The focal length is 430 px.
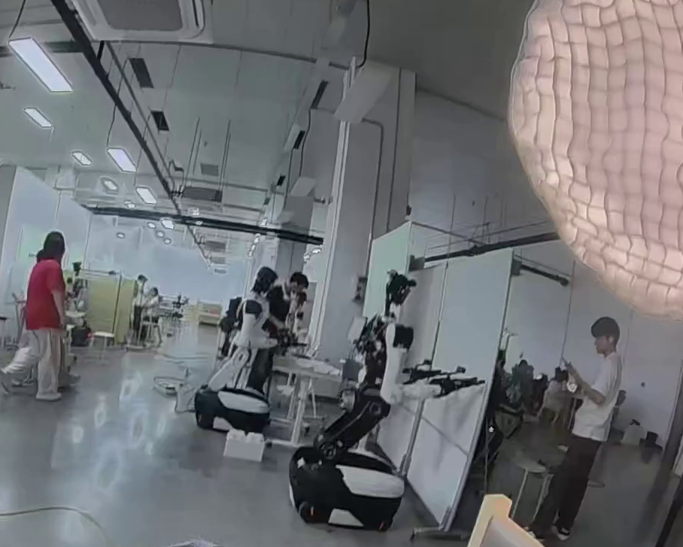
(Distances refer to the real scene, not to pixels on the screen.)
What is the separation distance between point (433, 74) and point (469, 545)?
6.068 m

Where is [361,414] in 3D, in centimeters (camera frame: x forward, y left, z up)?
(245.0, -14.0, -81.3)

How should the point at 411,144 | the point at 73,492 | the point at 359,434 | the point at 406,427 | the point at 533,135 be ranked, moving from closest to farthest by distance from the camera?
the point at 533,135 < the point at 73,492 < the point at 359,434 < the point at 406,427 < the point at 411,144

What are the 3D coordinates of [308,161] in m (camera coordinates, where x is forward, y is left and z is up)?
(6.884, 0.468, 1.816)

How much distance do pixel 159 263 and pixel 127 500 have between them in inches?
202.50

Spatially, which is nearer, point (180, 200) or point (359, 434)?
point (359, 434)

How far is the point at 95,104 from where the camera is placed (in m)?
5.648

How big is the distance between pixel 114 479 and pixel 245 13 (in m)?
5.312

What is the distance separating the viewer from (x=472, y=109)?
6.488m

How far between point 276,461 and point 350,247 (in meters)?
3.382

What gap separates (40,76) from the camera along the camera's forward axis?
11.536 ft

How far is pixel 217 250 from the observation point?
21.980 ft

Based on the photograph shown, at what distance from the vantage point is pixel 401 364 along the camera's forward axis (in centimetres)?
237.5

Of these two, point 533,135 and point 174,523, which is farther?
point 174,523

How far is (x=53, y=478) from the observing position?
6.136 ft

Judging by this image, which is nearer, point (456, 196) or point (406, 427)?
point (406, 427)

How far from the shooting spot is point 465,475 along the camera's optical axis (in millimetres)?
2348

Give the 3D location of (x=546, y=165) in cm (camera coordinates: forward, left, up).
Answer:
(105.2, -54.3, 29.4)

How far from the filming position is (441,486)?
8.477 ft

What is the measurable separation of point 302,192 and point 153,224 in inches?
99.10

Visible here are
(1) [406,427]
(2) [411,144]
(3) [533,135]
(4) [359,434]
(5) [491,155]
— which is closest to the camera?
(3) [533,135]

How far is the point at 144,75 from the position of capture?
5.925 m

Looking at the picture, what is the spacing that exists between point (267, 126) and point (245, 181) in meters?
1.112
